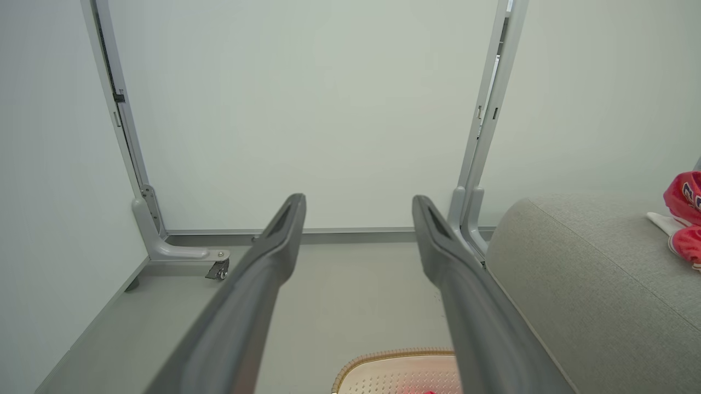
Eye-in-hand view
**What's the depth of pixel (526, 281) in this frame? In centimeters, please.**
56.4 cm

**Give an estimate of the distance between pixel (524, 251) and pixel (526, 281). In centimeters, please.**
6.2 cm

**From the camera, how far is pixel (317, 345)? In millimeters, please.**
613 mm

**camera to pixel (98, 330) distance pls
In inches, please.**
23.6 in

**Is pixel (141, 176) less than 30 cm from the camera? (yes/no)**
No

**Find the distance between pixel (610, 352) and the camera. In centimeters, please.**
37.9 cm

